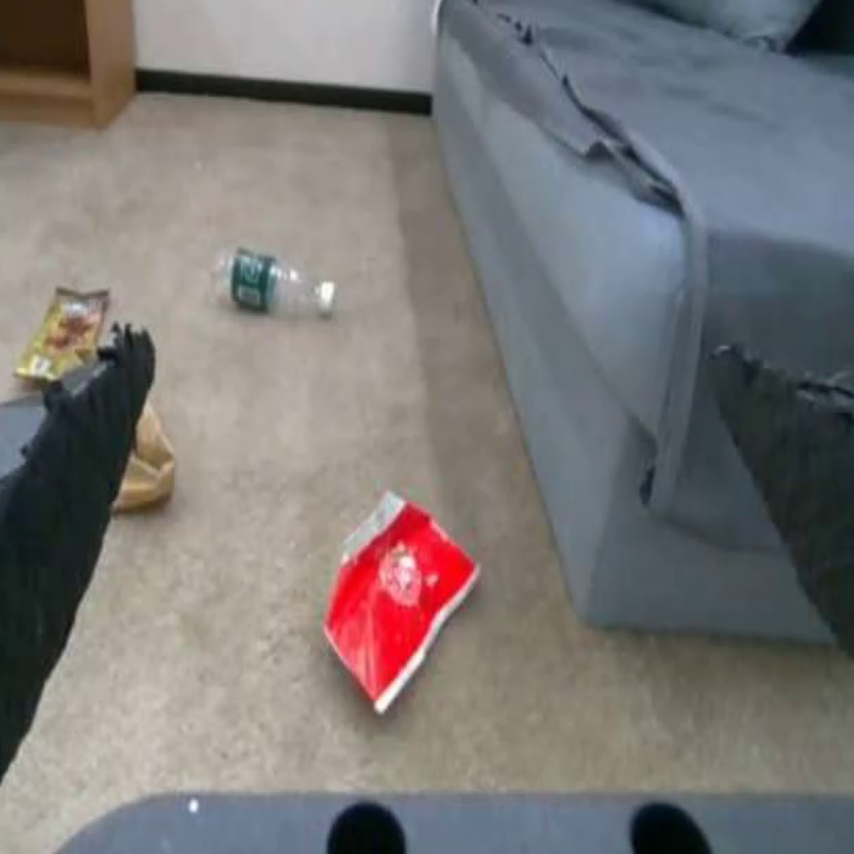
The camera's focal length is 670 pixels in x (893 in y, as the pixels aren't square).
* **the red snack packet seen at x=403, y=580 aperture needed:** 9.6 cm.
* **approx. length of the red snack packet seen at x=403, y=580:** 14.0 cm.
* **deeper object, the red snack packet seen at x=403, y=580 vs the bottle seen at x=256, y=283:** The bottle.
